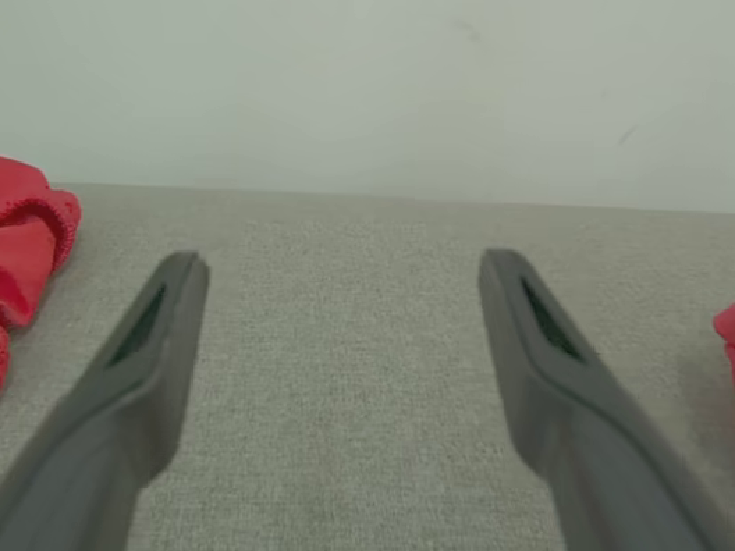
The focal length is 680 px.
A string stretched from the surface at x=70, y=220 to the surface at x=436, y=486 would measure twenty-two centimetres.
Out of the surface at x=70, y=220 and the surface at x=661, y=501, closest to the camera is the surface at x=661, y=501.
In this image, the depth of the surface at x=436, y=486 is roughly twenty-five centimetres.
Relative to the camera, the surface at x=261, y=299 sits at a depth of thirty-three centimetres.
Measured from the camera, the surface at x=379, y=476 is twenty-five centimetres away.
